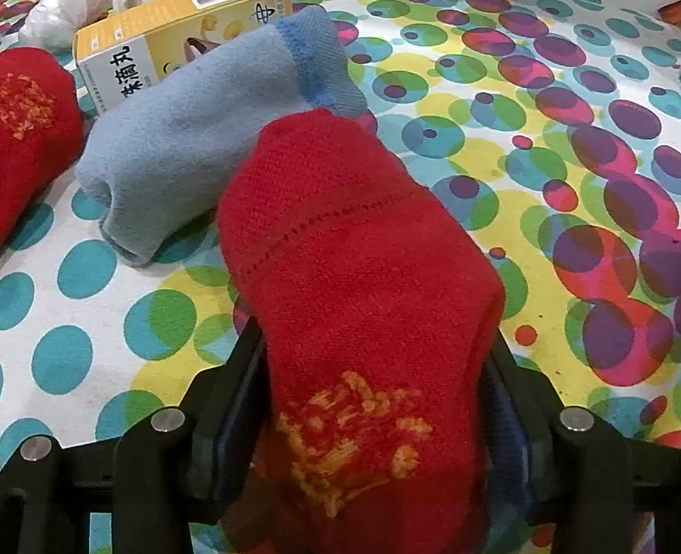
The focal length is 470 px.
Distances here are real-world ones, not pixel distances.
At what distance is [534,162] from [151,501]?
6.48 inches

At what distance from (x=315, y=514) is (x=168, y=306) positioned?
82 millimetres

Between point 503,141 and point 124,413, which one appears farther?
point 503,141

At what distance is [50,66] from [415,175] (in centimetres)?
16.3

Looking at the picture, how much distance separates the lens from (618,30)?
0.219 metres

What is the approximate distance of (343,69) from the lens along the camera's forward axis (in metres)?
0.143

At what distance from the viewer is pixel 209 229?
6.06 inches

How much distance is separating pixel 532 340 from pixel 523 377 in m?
0.045

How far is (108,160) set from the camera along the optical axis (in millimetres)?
114

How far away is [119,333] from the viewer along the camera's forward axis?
0.442 ft

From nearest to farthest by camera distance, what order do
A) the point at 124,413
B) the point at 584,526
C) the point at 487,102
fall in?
the point at 584,526, the point at 124,413, the point at 487,102

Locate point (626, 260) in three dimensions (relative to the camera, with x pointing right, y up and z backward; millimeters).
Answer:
(98, 3, -139)

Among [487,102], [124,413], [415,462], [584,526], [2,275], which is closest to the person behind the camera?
[584,526]

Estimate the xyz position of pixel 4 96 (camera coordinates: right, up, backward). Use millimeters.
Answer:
(-137, 65, -139)

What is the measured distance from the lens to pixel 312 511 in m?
0.085

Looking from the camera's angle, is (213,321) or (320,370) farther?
(213,321)

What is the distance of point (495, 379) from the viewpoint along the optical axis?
0.087 meters

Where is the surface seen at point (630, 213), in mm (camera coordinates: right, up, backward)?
(109, 21, -148)

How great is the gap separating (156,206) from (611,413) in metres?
0.144

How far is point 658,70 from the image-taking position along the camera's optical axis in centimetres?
19.6

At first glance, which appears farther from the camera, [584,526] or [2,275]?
[2,275]

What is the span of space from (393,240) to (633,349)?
0.089 m

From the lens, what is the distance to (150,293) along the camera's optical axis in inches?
5.58
